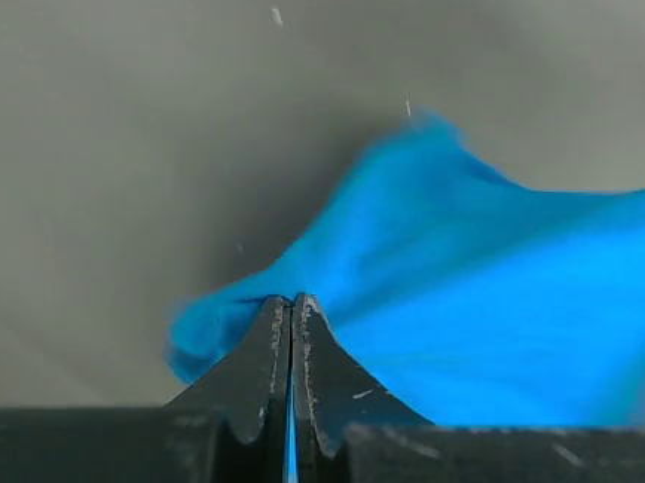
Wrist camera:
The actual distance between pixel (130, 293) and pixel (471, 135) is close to 256mm.
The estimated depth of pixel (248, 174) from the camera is 386mm.
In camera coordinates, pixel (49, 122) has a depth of 365mm.
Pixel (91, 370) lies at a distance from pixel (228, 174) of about 160mm.
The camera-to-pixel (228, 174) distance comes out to 384mm.
